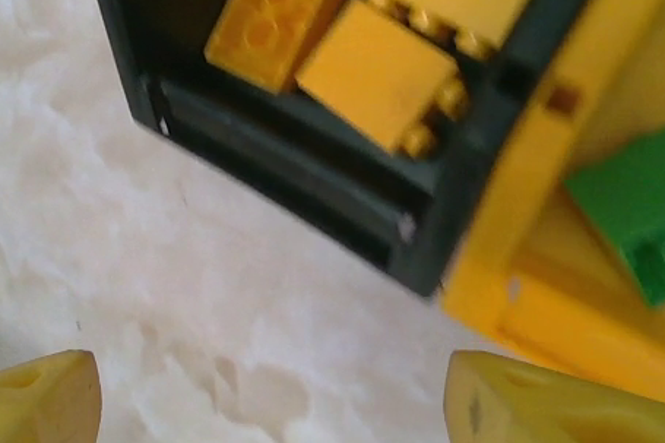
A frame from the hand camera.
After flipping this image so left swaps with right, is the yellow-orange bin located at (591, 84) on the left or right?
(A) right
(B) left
B
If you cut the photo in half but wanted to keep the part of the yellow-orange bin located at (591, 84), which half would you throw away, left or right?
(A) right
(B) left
B
